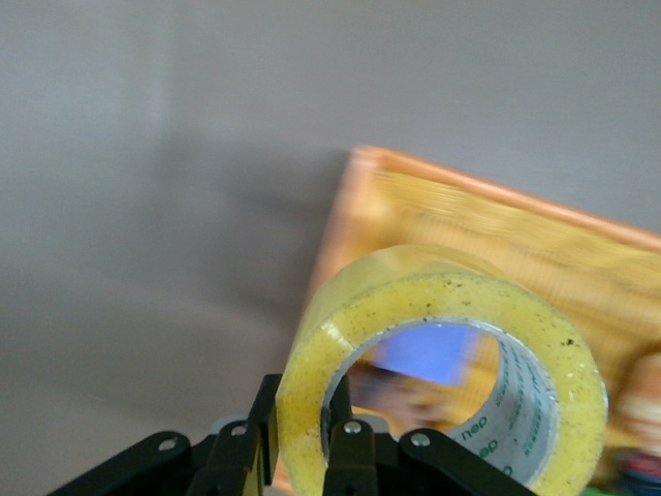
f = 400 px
Operator: Can you tell how far the spot at (342, 443) is from the camera?
Robot: 10.9 cm
Operator: Figure out whether the spot at (260, 439) or the spot at (306, 143) is nearer the camera.
Robot: the spot at (260, 439)
Operator: Depth to the spot at (419, 164), please.
Robot: 25.8 cm
Operator: Is the camera closer to the spot at (520, 20) than to the spot at (29, 429)? Return a boolean.
Robot: true
Operator: What's the depth to the spot at (509, 94)?
Robot: 31.5 cm
